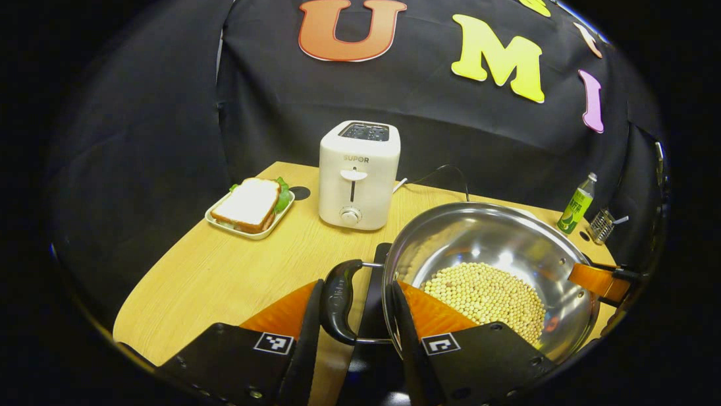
So is the spot at pixel 240,201 further from the camera than 20 cm, would you say?
A: Yes
B: No
A

camera to the spot at pixel 191,206 distance pls
A: 79.0 cm
B: 49.2 cm
C: 30.6 cm
B

Distance from the spot at pixel 191,206 to the spot at pixel 484,199?
A: 47.1 cm
B: 85.0 cm
B

